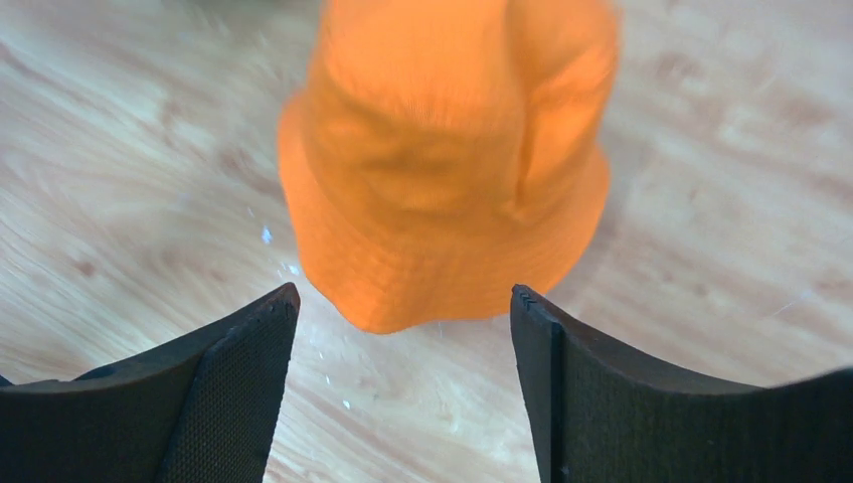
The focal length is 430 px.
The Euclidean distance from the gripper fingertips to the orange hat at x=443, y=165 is 55 mm.
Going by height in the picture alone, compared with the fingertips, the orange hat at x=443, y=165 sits higher.
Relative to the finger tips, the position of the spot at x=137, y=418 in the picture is lower.
